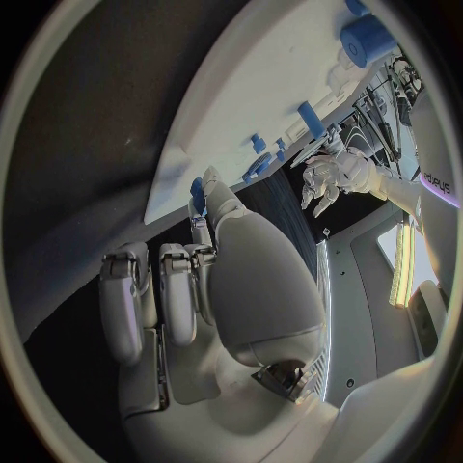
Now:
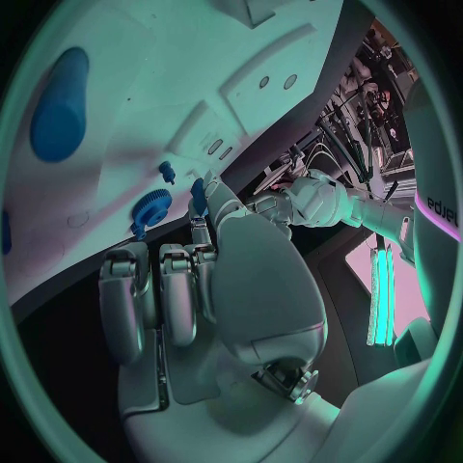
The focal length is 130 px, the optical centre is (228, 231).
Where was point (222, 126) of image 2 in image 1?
[304, 123]
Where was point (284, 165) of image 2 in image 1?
[321, 138]
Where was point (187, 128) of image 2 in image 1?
[293, 125]
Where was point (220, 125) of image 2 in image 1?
[303, 123]
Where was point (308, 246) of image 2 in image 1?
[342, 222]
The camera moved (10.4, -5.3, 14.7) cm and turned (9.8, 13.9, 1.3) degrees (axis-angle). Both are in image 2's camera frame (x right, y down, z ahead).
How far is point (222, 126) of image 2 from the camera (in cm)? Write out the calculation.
In image 1: (304, 123)
Lens distortion: too large to triangulate
Depth ≈ 12.4 cm
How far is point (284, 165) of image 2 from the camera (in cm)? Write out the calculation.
In image 1: (321, 138)
Lens distortion: too large to triangulate
Depth ≈ 137.7 cm
